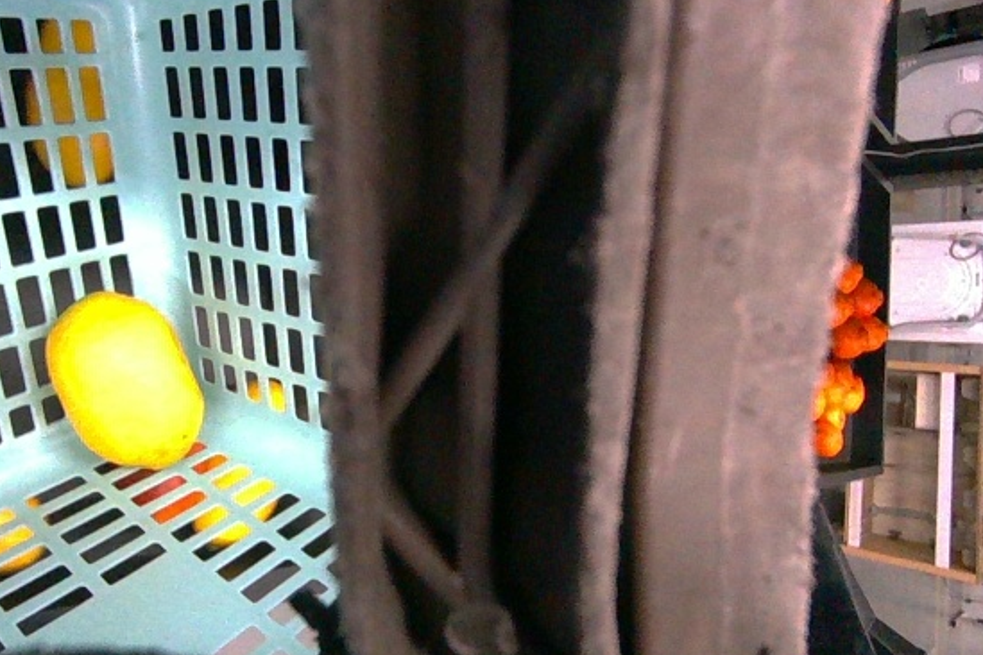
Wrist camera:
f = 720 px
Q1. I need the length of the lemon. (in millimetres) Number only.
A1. 80

